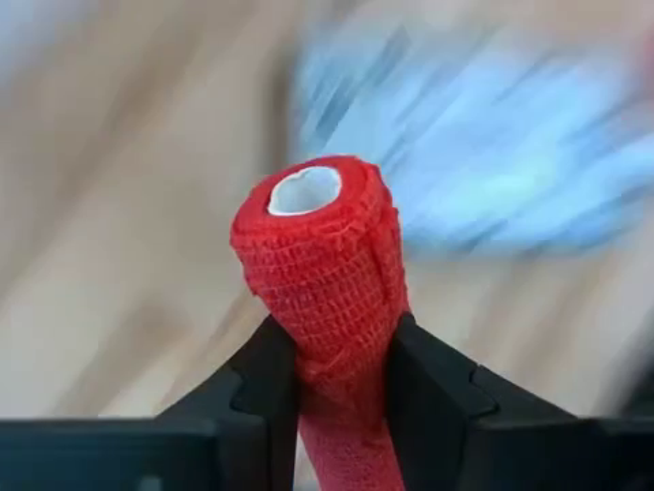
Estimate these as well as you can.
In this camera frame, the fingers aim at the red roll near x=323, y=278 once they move up.
